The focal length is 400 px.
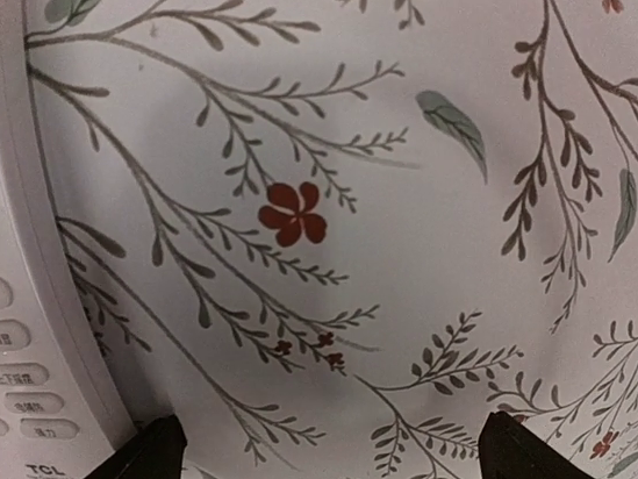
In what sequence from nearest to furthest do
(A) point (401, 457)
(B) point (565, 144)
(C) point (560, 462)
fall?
1. (C) point (560, 462)
2. (B) point (565, 144)
3. (A) point (401, 457)

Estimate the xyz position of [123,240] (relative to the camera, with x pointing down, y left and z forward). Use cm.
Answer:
(0.0, 4.1, 7.7)

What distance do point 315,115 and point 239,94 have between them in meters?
0.015

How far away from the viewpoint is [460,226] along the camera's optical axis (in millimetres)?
87

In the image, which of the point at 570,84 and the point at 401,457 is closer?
the point at 570,84

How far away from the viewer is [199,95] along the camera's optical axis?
70mm

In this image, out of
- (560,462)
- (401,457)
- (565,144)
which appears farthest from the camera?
(401,457)

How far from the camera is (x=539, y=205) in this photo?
0.088 m

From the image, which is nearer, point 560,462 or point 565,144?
point 560,462

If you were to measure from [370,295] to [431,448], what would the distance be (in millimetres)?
62

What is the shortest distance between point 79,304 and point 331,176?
6.1 centimetres

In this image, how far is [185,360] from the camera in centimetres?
8.8

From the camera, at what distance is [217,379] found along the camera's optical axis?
0.091 metres

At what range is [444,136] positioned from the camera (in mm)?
79

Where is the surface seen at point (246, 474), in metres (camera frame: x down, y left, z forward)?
(0.071, 0.022, 0.104)

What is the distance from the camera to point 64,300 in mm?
70

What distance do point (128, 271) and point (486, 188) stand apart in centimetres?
8.2

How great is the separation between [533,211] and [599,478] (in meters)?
0.176

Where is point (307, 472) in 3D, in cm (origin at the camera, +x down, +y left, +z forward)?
(7.1, 0.4, 10.7)

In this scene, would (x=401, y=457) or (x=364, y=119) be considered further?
(x=401, y=457)

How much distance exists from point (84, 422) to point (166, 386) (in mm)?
24

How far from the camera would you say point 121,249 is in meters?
0.078

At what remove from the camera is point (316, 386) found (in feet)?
0.313
